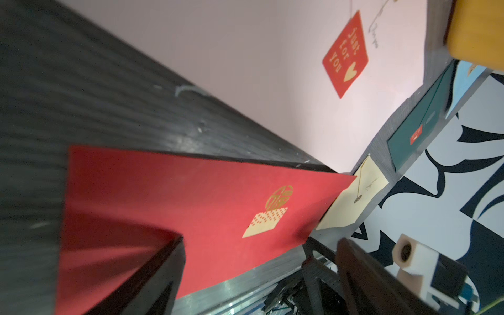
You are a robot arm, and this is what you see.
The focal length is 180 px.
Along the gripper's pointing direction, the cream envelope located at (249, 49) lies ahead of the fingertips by 1.0 centimeters.
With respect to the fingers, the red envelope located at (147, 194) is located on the left.
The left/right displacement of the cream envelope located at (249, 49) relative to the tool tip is 0.2 centimeters left.
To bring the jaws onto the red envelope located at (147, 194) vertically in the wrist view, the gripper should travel 4.3 centimeters up.
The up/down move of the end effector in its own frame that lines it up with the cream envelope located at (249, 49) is 9.0 centimeters up.
